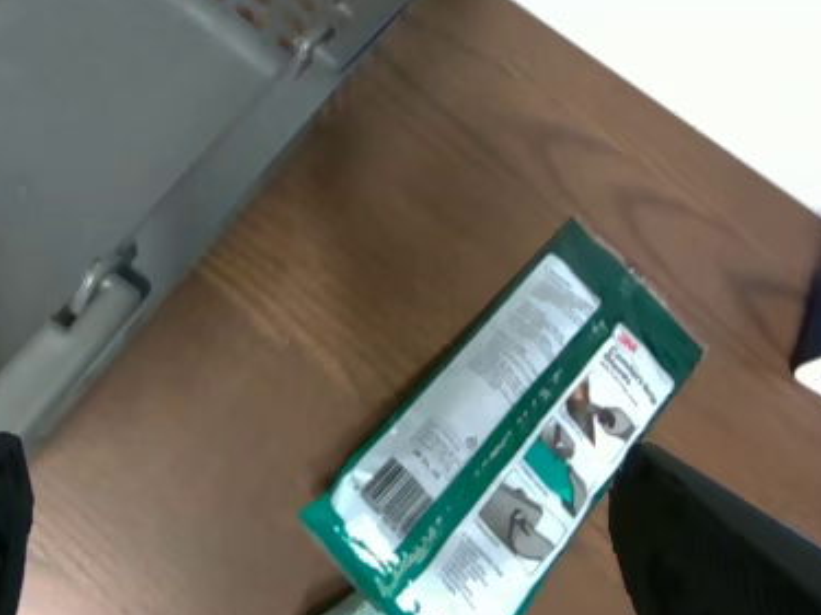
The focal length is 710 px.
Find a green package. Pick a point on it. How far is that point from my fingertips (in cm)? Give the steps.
Where the fingertips would meet: at (322, 482), depth ≈ 9.5 cm
Green package: at (513, 416), depth ≈ 46.0 cm
Ahead = object depth − fingertip depth = 46.0 − 9.5 = 36.5 cm
Right of the fingertips ≈ 12.0 cm
Down from the fingertips ≈ 8.7 cm
Straight-line distance = √(ahead² + right² + down²) = √(36.5² + 12.0² + 8.7²) = 39.4 cm
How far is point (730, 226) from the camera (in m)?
0.57
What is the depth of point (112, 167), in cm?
47.5
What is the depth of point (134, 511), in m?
0.42
